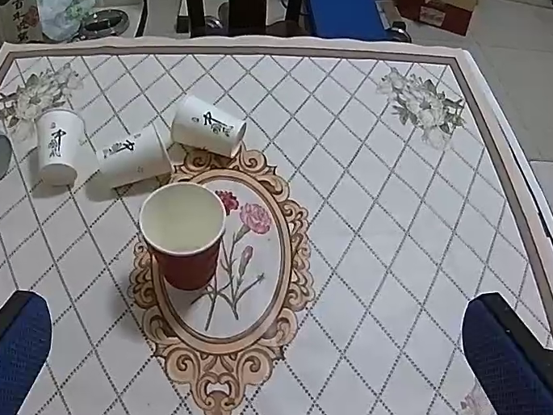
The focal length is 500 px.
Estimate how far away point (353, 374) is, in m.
0.491
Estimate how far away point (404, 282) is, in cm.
57.0
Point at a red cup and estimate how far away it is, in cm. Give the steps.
Pixel: (180, 219)
Endpoints: (138, 226), (220, 243)
Size in pixels = √((220 - 138)² + (243 - 226)²) = 84 px
Real size ≈ 8.5 cm
Distance from the camera = focal length × real size / size in pixels = 500 × 8.5 / 84 = 50.6 cm
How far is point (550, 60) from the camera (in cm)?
222.2
